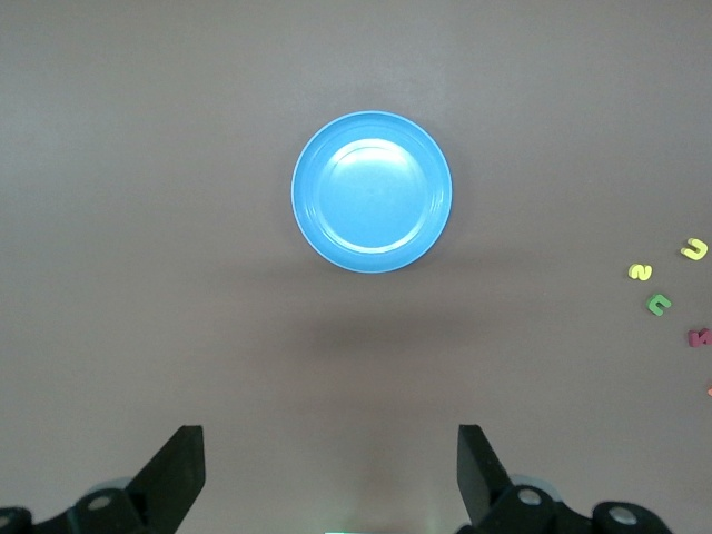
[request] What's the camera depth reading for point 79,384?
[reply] The depth is 64.0 centimeters.
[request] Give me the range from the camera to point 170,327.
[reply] 61.1 centimeters from the camera.
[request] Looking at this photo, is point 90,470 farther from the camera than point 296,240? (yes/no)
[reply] Yes.
